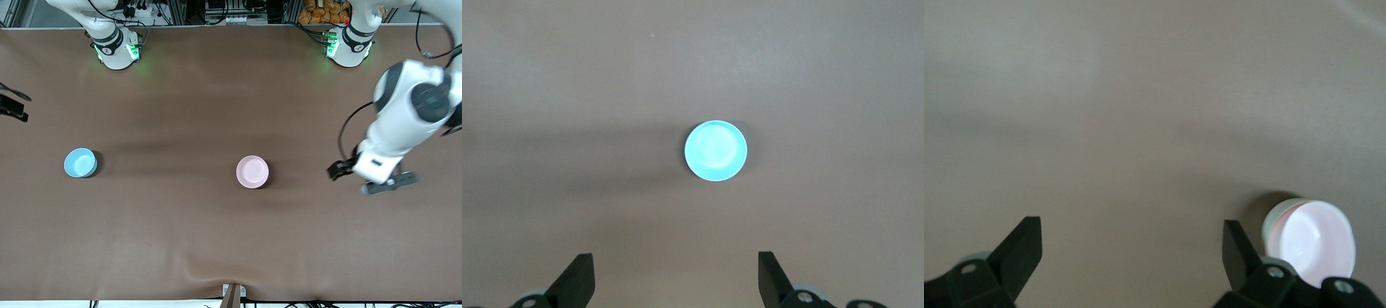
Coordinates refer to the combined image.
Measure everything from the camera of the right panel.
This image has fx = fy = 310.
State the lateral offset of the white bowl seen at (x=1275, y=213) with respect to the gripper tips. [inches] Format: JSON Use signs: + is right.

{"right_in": 7.4}

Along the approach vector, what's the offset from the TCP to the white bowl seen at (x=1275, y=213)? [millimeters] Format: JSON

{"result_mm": 269}

